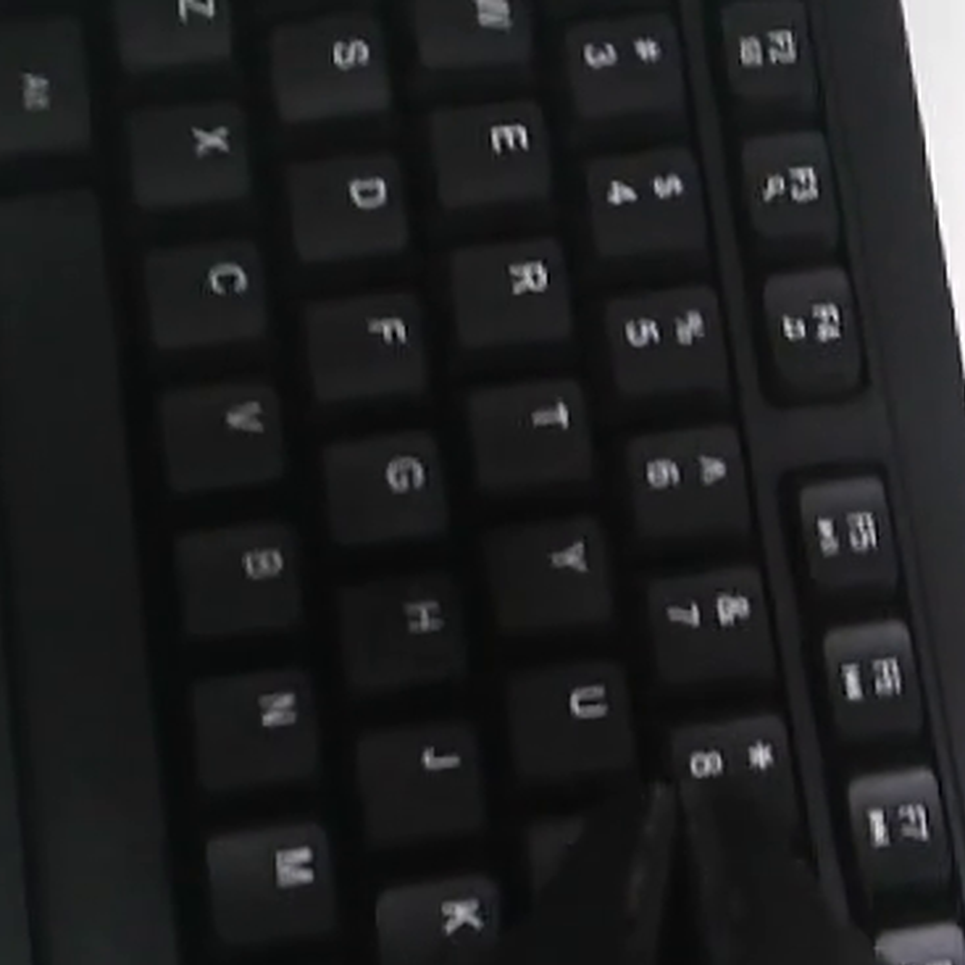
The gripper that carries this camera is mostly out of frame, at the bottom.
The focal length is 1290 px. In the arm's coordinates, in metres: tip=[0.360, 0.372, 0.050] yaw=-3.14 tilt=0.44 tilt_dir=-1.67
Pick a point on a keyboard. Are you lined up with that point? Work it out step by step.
Keyboard: at (351, 474)
Where the gripper would land: (653, 882)
Gap right in the image ~ -0.039 m
Gap up in the image ~ 0.049 m
Image right, in the arm's axes = (cos(yaw), sin(yaw)) = (cos(-3.14), sin(-3.14)) = (-1.000, -0.002)
Image up, in the arm's axes = (-sin(yaw), cos(yaw)) = (0.002, -1.000)
Move = gap right * image right + gap up * image up = -0.039 * (-1.000, -0.002) + 0.049 * (0.002, -1.000) = (0.039, -0.049) m
Goal = tip + move = (0.360, 0.372) + (0.039, -0.049) = (0.399, 0.323) m
Distance to move = sqrt(0.039**2 + (-0.049)**2) = 0.063 m
Lined up (within 0.02 m)? 0.063 >= 0.02, so no
